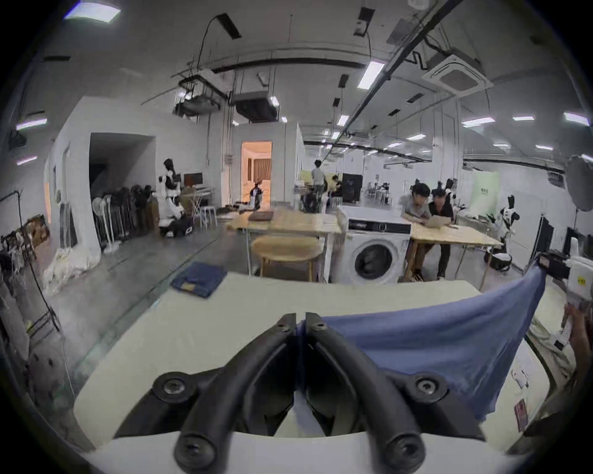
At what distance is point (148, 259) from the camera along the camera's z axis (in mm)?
2116

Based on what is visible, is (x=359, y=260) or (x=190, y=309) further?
(x=359, y=260)

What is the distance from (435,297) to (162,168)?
541.4cm

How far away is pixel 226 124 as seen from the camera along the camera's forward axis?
477.6 centimetres

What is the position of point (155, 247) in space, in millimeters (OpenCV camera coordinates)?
(-2536, 187, 2504)

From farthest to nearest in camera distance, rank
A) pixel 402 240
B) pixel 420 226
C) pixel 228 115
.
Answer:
pixel 228 115 > pixel 420 226 > pixel 402 240

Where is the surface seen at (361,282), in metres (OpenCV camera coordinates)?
(0.567, 0.396, 1.437)

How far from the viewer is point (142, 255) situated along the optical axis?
2208 millimetres

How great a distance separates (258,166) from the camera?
6.00 metres

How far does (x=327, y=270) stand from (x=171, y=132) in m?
5.16

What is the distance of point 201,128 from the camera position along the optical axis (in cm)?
455.3

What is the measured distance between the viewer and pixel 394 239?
1291 millimetres

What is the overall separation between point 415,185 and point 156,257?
151.63 inches

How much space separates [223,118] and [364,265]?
5.95 meters

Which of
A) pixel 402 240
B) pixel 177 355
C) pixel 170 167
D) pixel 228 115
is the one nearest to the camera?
pixel 177 355

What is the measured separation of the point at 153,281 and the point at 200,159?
4.66 m

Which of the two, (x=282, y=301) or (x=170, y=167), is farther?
(x=170, y=167)

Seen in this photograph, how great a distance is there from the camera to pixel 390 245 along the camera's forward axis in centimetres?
132.0

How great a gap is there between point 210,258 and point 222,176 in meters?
3.84

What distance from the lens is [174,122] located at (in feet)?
11.15

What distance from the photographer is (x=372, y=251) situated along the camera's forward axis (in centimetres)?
137.9

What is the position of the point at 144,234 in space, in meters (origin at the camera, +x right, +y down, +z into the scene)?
(-3.508, -0.081, 3.057)

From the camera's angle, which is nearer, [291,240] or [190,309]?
[190,309]
